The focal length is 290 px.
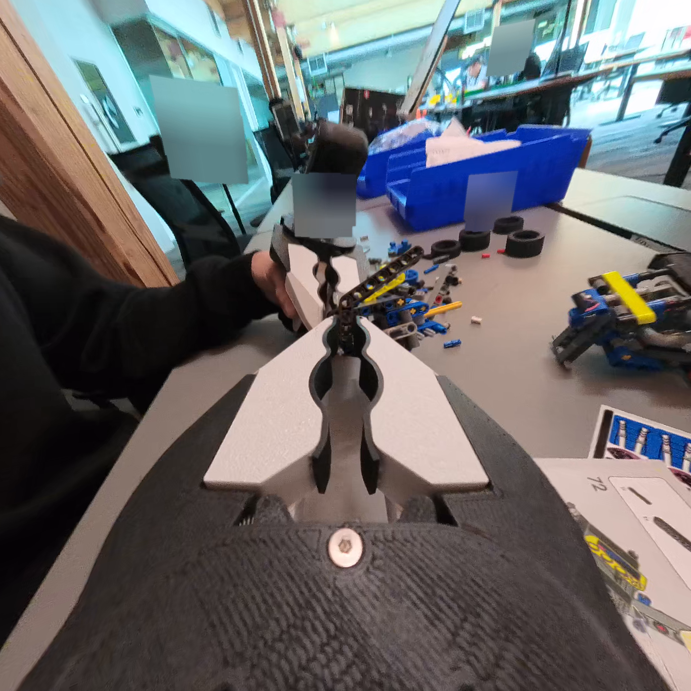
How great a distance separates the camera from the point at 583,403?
0.681 ft

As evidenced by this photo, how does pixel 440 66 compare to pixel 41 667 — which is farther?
pixel 440 66

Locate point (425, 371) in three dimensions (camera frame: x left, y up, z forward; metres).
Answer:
(-0.026, -0.009, 0.096)

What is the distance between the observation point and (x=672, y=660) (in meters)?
0.105

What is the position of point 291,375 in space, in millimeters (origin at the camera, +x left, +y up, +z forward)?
(17, -10, 94)

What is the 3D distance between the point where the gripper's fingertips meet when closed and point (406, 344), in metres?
0.050

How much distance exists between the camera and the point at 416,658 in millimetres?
39

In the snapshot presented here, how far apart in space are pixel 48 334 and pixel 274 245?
0.275 m

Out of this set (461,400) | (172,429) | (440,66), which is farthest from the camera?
(440,66)

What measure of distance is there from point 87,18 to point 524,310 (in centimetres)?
573.8

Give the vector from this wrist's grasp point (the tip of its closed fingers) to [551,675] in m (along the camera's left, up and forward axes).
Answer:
(-0.027, -0.057, -0.115)

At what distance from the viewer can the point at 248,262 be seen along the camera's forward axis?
0.315 metres

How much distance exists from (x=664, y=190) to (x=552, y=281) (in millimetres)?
349

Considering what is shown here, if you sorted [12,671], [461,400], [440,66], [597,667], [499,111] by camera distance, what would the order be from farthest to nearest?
[440,66]
[499,111]
[12,671]
[461,400]
[597,667]

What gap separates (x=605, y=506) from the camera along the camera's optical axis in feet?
0.502

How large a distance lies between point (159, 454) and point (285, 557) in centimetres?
25.3

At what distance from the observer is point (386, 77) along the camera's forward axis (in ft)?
16.317

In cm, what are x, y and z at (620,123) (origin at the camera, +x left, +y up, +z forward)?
(-373.3, 301.4, 393.9)

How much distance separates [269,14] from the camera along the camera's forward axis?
14.967ft

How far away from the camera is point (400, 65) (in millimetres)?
4910

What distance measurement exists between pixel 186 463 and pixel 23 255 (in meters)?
0.382

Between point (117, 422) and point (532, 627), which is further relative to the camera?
point (117, 422)

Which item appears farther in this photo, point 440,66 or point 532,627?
point 440,66

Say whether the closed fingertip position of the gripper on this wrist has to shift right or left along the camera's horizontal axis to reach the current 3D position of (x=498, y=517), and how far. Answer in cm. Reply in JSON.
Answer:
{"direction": "right", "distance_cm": 3.0}

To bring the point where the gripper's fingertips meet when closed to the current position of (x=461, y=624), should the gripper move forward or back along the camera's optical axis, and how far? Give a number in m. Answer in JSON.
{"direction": "back", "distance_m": 0.111}

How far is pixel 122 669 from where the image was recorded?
38mm

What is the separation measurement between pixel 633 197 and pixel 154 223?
3.827 m
